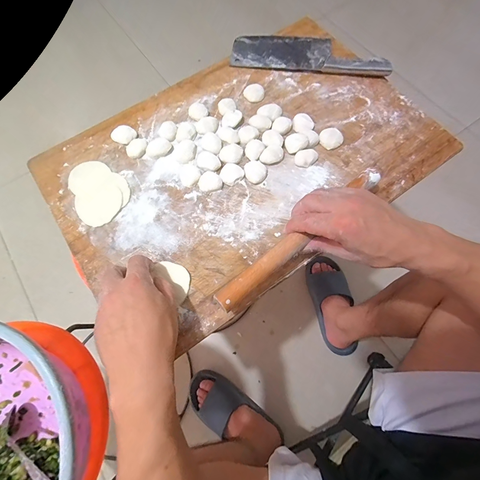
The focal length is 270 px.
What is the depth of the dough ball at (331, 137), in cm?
43.1
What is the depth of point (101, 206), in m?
0.397
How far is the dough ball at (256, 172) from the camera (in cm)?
40.4
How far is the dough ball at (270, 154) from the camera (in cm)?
41.6
